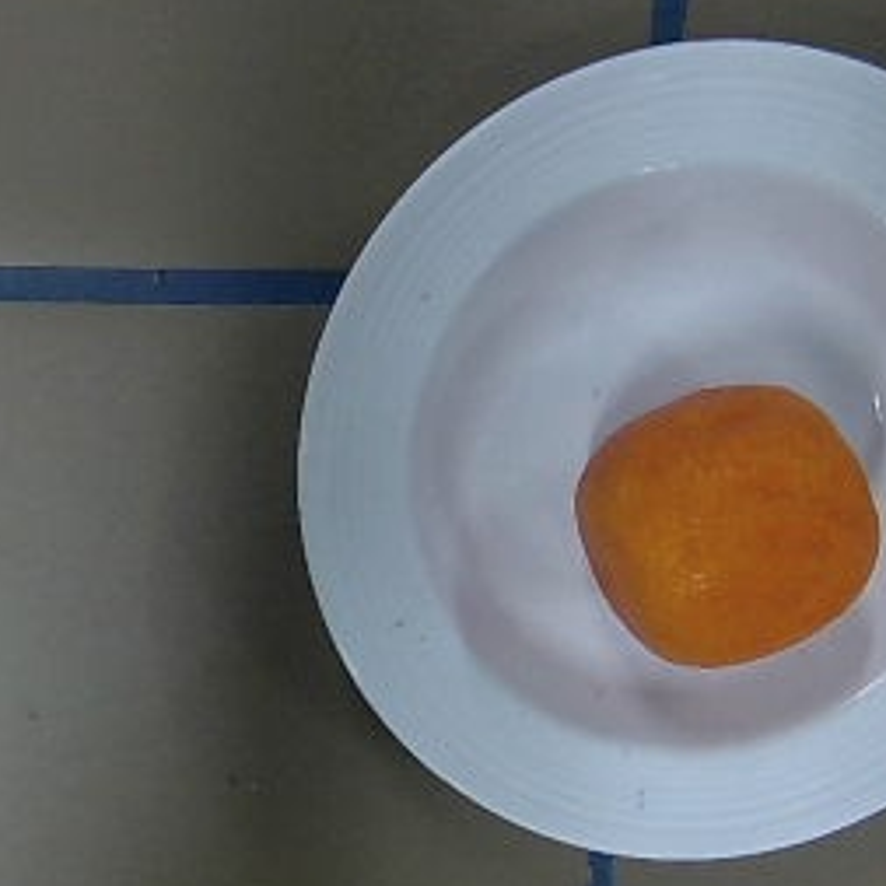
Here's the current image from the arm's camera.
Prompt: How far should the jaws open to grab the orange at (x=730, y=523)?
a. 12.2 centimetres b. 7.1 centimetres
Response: b

